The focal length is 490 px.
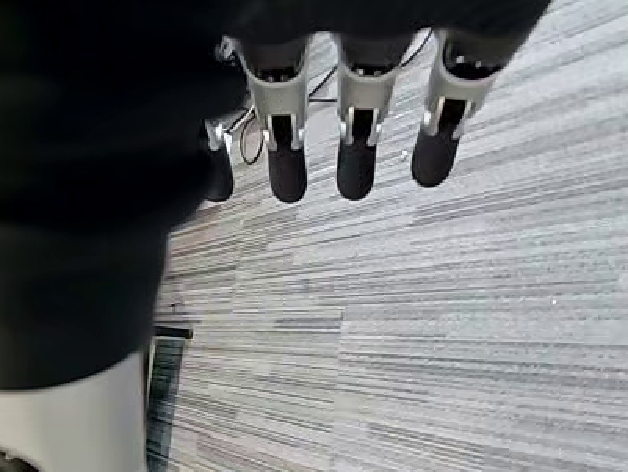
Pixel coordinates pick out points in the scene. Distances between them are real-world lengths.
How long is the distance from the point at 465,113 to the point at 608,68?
26.33 inches

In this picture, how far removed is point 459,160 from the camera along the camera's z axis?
32.32 inches

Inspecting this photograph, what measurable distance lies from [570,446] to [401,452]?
0.783 ft

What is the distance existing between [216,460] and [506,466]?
0.648 metres

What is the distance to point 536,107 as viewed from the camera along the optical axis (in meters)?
0.758

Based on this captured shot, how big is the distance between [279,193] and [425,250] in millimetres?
659

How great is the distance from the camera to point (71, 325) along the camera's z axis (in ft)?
0.168

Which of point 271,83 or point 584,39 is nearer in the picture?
point 271,83

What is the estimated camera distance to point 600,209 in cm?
65.8

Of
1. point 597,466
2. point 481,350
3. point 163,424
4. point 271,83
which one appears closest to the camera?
point 271,83

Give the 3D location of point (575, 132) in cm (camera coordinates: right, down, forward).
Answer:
(34.3, -13.3, 70.8)

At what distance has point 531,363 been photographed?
2.156ft

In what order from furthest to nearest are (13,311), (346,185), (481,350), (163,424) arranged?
(163,424) → (481,350) → (346,185) → (13,311)

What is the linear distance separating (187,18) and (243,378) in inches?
41.59

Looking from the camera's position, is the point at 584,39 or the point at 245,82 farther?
the point at 584,39

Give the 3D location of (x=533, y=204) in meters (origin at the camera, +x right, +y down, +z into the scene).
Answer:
(0.299, -0.040, 0.718)

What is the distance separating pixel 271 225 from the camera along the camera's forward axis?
1.114 metres

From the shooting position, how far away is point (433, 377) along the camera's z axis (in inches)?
29.29

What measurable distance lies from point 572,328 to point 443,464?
25.6cm

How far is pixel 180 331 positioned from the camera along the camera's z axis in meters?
1.244

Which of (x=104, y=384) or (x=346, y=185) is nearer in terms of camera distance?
(x=104, y=384)

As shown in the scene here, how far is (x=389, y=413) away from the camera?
779mm

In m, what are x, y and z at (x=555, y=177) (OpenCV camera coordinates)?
(0.322, -0.074, 0.709)
